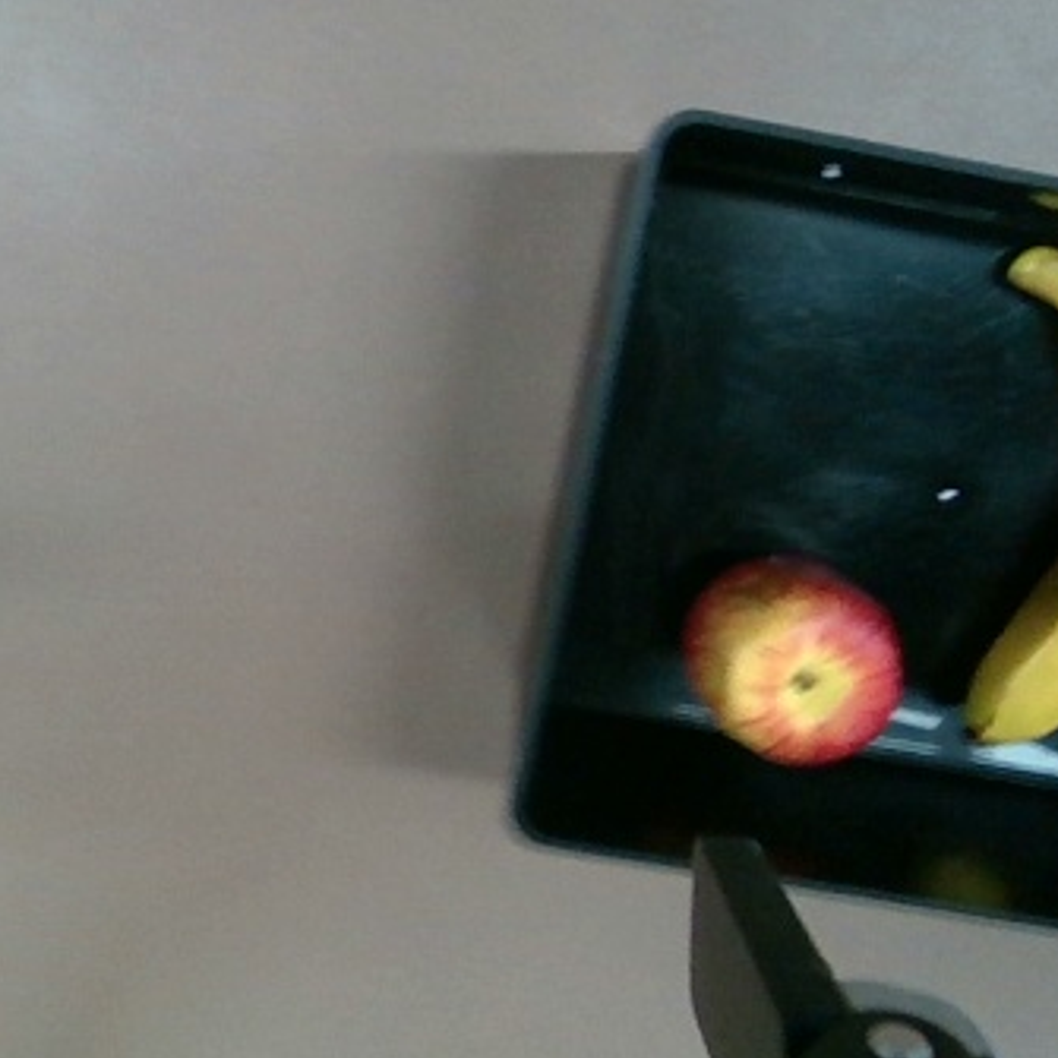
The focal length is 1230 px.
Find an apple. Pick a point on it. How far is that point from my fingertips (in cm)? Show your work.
Where the fingertips would meet: at (331, 902), depth ≈ 16.4 cm
Apple: at (794, 655), depth ≈ 42.6 cm
Forward = object depth - fingertip depth = 42.6 - 16.4 = 26.2 cm
Right of the fingertips ≈ 14.5 cm
Down from the fingertips ≈ 1.3 cm
Straight-line distance = sqrt(forward^2 + right^2 + down^2) = sqrt(26.2^2 + 14.5^2 + 1.3^2) = 30.0 cm
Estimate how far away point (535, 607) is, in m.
0.494
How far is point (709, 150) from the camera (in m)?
0.406
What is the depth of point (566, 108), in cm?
45.2
